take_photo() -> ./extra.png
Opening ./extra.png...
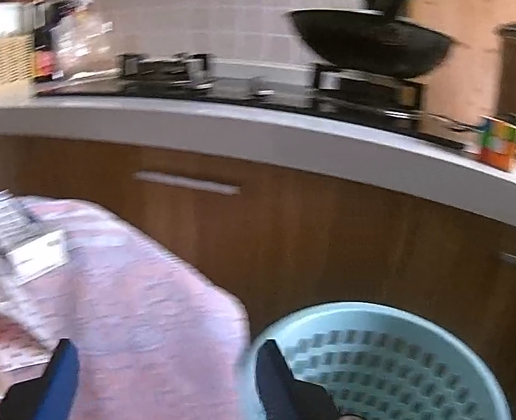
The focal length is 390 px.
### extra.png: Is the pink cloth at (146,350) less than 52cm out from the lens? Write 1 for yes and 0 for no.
1

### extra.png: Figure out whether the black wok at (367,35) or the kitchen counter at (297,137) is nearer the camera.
kitchen counter

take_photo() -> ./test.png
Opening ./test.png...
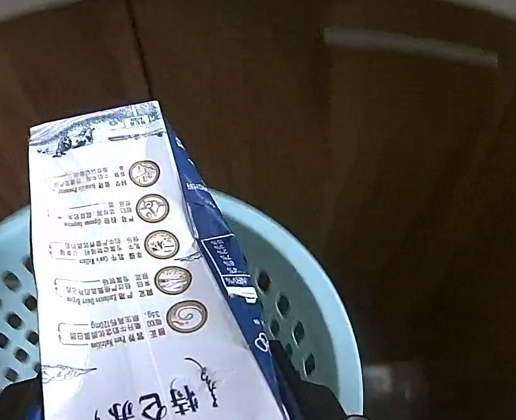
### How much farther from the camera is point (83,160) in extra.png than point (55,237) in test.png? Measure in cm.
44.6

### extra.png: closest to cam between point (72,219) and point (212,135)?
point (72,219)

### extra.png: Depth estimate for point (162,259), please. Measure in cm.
36.8

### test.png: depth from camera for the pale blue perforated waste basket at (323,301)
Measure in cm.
19.7

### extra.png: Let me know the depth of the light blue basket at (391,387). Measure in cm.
42.2

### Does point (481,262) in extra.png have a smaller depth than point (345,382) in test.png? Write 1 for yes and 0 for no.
0

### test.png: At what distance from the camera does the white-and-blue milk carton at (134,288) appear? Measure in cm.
9.6

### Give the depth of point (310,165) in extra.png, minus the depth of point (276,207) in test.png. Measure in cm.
6.1

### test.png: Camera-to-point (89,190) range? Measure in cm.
11.4

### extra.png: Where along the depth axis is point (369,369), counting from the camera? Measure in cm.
43.1

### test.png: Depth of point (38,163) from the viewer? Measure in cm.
11.8

